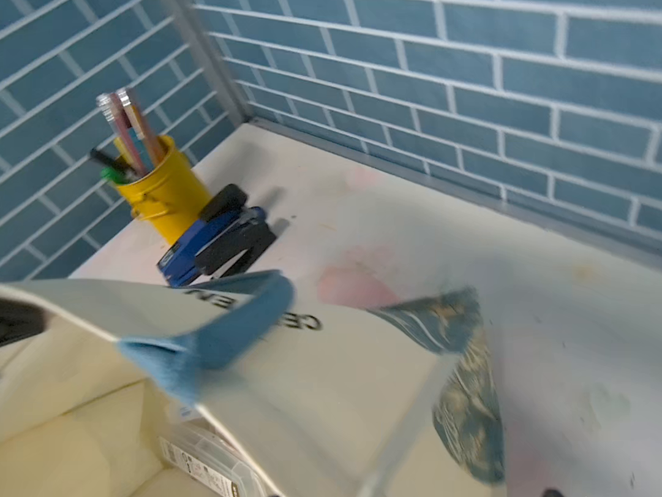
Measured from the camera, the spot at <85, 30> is 685 millimeters away.
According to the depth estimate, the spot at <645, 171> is 367 millimeters from the camera.
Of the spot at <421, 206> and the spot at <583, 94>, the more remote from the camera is the spot at <421, 206>.
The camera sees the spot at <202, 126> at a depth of 837 millimeters.
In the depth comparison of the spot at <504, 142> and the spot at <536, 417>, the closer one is the spot at <536, 417>.
